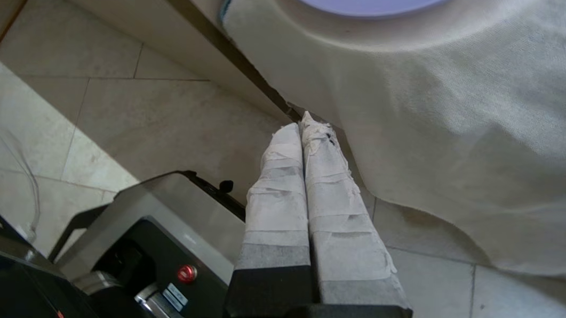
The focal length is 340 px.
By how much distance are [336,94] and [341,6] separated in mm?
74

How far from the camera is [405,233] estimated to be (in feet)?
2.219

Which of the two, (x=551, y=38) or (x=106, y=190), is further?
(x=106, y=190)

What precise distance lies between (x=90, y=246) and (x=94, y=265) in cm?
3.7

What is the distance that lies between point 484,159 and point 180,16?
0.948 feet

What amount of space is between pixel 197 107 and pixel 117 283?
1.726 ft

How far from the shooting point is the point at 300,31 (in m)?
0.268

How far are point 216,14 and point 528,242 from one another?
0.370m

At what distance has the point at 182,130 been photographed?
0.920 m

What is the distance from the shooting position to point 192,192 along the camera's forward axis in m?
0.562

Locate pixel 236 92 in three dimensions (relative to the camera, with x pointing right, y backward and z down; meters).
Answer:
(-0.110, -0.790, -0.154)

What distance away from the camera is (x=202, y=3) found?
0.327 m

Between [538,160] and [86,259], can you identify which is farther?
[86,259]

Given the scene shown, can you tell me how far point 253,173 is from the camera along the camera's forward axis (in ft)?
2.702

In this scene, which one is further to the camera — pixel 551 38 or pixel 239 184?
pixel 239 184

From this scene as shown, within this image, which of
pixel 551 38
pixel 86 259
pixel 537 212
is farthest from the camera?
pixel 86 259

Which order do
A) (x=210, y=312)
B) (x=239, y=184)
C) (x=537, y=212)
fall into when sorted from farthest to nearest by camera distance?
(x=239, y=184)
(x=210, y=312)
(x=537, y=212)

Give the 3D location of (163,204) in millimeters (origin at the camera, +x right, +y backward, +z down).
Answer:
(-203, -577, 77)

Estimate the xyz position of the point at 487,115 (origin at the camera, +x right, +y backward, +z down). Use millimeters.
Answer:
(139, -237, -30)

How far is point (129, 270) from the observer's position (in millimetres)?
618

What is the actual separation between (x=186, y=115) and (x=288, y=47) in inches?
27.18

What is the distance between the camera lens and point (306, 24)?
26.7cm

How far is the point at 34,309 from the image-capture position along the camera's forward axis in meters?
0.376
